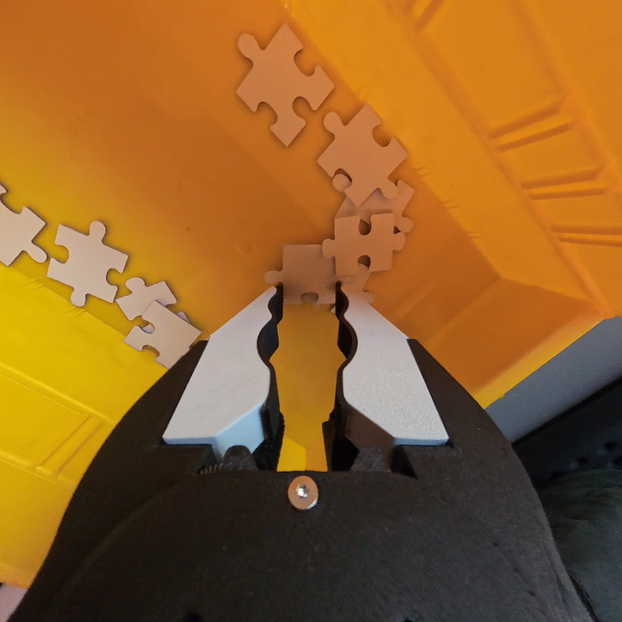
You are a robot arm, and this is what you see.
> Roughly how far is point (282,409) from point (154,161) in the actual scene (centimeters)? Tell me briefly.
16.8 cm
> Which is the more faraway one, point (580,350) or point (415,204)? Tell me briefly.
Looks like point (580,350).
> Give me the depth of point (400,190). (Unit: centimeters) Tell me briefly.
About 14.1 cm from the camera.
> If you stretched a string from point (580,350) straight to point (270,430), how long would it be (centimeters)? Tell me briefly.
Around 23.7 cm, point to point.
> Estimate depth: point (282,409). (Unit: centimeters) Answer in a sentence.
I'd estimate 18.9 cm.
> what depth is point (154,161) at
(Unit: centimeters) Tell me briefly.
13.0 cm.
